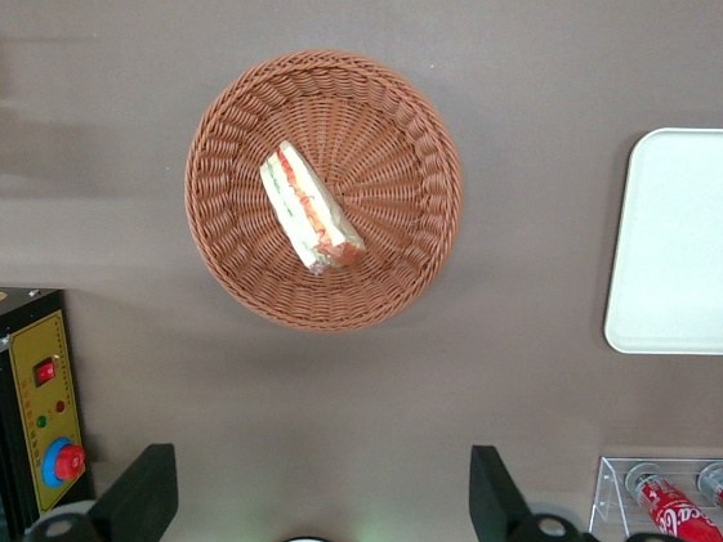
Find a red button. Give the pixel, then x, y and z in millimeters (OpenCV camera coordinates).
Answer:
(47, 372), at (-370, 120, 582)

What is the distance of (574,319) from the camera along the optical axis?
1.997 feet

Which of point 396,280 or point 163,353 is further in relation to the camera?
point 163,353

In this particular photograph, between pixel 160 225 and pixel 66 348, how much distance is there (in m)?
0.199

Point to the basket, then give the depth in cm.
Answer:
(226,252), 56.7 cm

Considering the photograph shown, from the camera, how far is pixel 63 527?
102mm

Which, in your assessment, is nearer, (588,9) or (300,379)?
(588,9)

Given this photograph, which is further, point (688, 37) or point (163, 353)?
point (163, 353)

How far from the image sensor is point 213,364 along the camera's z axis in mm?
635

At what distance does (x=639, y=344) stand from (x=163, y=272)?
0.594 meters

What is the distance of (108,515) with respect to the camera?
4.32 inches

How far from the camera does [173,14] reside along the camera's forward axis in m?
0.545

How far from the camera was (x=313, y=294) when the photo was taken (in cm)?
59.2

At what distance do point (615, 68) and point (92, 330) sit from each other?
686 millimetres

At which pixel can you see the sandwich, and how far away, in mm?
[308,211], 490 mm

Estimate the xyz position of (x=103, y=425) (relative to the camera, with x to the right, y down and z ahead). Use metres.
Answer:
(-0.345, 0.207, 0.659)

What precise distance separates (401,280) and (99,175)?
370 mm

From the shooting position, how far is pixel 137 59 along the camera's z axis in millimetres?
556

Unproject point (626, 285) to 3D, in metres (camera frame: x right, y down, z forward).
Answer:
(0.319, 0.017, 0.595)

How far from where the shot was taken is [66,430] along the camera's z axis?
2.026 ft
